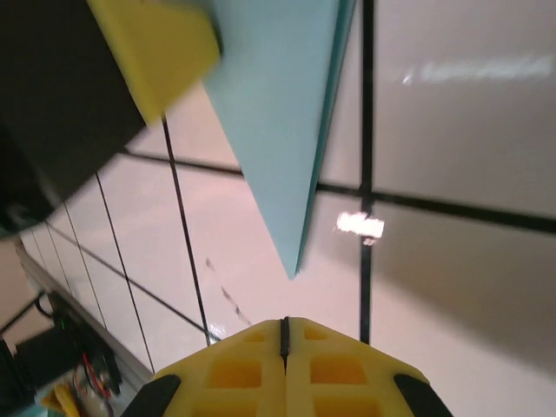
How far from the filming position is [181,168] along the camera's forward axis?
0.158 metres

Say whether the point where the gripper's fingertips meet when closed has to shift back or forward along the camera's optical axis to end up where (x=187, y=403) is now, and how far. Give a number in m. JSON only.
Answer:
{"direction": "back", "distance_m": 0.037}

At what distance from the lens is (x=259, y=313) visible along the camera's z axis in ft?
0.507

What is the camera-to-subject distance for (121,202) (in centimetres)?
21.9

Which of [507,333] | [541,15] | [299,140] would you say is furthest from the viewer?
[299,140]

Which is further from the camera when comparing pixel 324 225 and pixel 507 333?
pixel 324 225

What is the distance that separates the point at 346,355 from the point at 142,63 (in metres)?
0.087

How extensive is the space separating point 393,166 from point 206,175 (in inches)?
3.29

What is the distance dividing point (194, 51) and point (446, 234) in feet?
0.293

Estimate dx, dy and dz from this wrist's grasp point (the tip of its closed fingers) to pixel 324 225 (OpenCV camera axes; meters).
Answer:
(0.013, -0.030, 0.018)

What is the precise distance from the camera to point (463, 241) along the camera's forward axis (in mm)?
83

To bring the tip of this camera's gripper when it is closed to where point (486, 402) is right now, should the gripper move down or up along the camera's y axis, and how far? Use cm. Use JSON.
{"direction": "down", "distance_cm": 1.8}

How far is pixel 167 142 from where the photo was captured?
0.520ft

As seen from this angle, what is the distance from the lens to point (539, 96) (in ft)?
0.212

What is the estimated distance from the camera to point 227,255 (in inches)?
6.16

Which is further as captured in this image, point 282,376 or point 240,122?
point 240,122

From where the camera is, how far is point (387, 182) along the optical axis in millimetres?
91

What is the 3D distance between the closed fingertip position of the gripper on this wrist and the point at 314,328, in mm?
14

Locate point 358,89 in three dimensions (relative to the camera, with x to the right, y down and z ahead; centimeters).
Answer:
(2.1, -3.2, 8.8)

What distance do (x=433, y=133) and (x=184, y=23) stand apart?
3.04 inches

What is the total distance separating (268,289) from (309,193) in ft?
0.174

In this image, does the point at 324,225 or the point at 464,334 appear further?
the point at 324,225

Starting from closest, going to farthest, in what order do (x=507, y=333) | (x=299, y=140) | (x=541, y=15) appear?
(x=541, y=15) → (x=507, y=333) → (x=299, y=140)

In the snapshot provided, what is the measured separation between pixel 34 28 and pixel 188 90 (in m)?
0.039

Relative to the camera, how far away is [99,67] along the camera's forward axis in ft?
0.281

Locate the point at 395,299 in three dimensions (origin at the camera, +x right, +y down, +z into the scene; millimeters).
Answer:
(35, 26, 102)

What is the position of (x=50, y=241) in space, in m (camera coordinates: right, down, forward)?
(-0.271, 0.034, 0.406)
